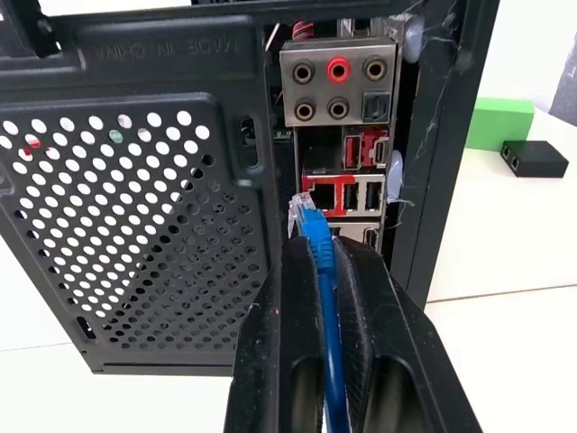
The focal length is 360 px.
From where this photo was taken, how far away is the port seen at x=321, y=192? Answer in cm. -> 14.7 centimeters
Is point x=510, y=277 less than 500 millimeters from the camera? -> yes
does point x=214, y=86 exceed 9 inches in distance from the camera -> no
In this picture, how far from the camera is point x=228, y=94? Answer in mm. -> 118 millimeters
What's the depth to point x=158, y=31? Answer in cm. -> 10.4 centimeters
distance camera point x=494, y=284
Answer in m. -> 0.254 meters
